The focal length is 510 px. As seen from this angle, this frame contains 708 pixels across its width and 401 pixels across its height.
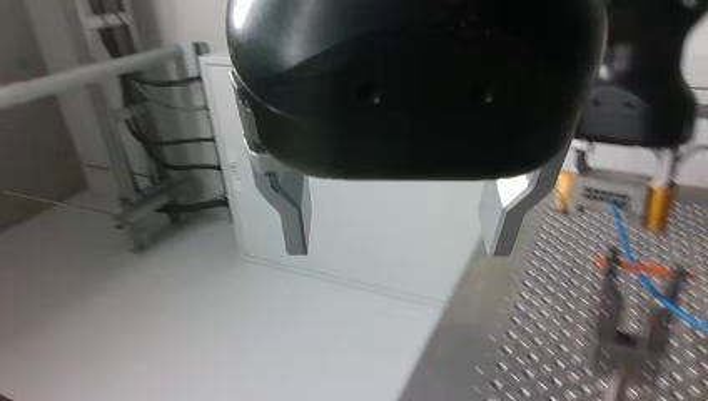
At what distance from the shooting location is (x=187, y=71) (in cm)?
182.5

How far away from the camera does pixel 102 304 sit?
5.337 ft

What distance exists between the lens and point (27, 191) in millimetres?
2132

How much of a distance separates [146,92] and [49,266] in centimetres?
71.8

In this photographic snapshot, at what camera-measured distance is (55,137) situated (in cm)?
218.8

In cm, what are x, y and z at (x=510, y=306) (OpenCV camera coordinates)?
(14.0, 8.4, 47.1)

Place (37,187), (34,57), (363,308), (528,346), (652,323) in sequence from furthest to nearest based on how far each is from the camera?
(37,187) → (34,57) → (363,308) → (528,346) → (652,323)

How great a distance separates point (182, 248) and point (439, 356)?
65.53 inches

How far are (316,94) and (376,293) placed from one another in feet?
5.082

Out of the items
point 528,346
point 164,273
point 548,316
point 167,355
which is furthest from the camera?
point 164,273

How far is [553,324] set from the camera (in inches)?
17.59

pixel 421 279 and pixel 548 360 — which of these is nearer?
pixel 548 360

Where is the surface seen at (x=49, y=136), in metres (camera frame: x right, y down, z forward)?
(-1.319, -0.340, 2.163)

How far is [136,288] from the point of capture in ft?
5.573

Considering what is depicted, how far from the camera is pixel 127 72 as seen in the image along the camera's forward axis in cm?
167.9

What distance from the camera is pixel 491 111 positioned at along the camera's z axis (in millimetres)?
81

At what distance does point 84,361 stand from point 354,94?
1.579 m

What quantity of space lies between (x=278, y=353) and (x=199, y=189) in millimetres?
909

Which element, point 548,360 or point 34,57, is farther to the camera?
point 34,57

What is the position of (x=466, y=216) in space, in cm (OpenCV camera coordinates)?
(28.5, 0.0, 135.2)

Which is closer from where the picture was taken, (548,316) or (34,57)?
(548,316)

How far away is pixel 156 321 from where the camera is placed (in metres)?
1.540

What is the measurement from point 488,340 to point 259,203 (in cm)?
131.8
